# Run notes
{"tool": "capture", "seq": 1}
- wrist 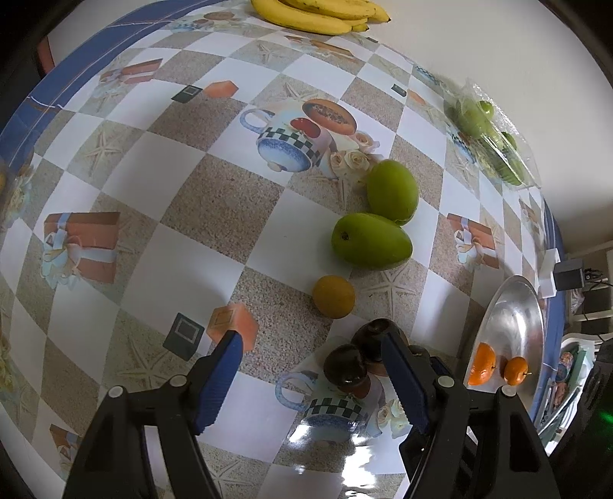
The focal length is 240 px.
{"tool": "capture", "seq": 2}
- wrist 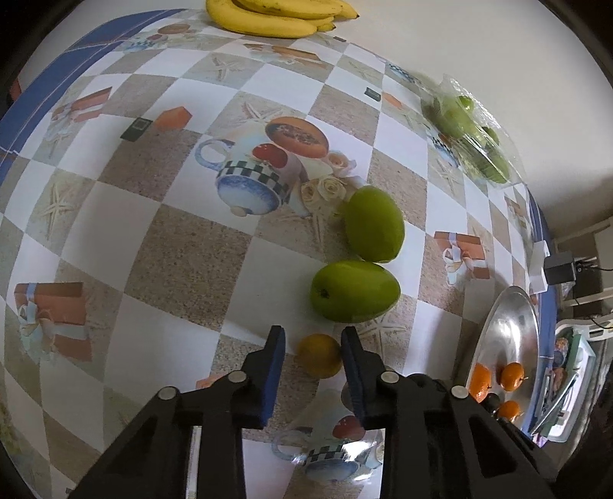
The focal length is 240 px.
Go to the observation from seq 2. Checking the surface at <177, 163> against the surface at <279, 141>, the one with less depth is the surface at <177, 163>.
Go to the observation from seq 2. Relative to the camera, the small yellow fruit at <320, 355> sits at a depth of 12.0 cm.
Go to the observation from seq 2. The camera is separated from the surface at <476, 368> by 15.8 cm.
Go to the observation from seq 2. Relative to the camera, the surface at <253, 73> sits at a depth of 16.6 cm.
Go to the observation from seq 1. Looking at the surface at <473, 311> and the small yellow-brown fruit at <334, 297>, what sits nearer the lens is the small yellow-brown fruit at <334, 297>.
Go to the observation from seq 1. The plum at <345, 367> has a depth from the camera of 13.1 cm.
